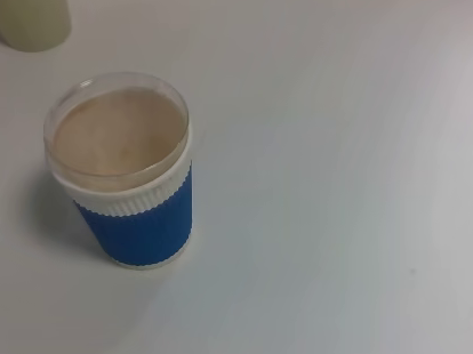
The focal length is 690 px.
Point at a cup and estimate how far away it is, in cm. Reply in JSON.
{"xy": [137, 212], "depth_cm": 34.5}
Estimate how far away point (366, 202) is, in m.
0.428
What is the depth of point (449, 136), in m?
0.461
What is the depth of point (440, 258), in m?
0.401
